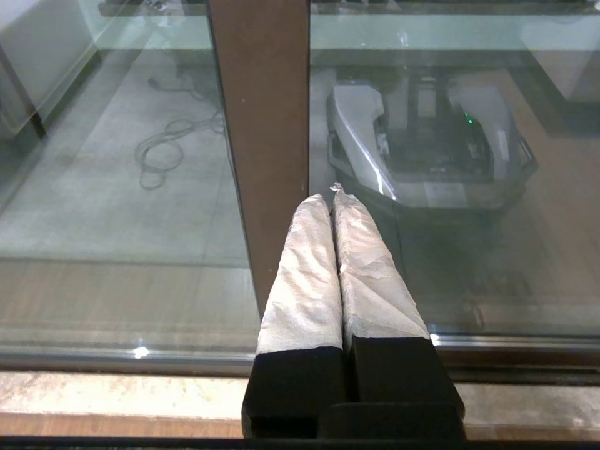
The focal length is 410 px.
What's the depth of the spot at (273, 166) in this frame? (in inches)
Its depth is about 12.7 inches.
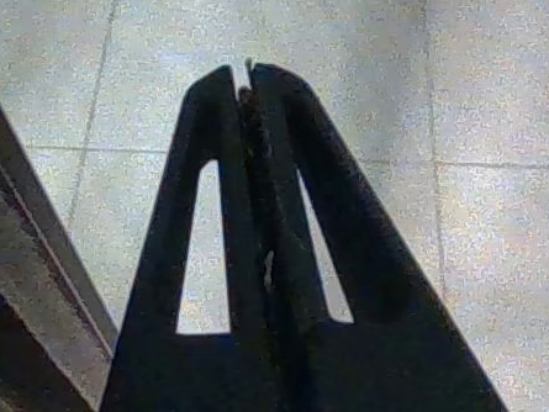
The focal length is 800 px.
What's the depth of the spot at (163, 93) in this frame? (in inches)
Its depth is about 63.1 inches.
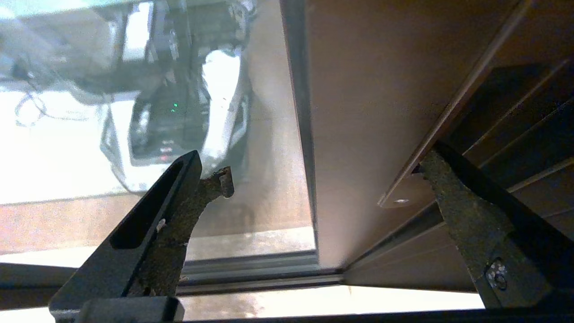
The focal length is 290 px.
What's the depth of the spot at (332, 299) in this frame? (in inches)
Its depth is about 40.6 inches.
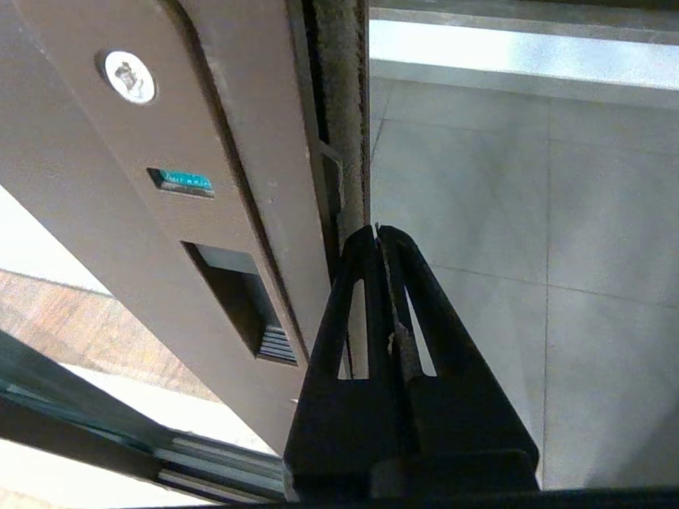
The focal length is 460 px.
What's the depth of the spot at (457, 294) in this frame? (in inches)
Its depth is about 57.7 inches.
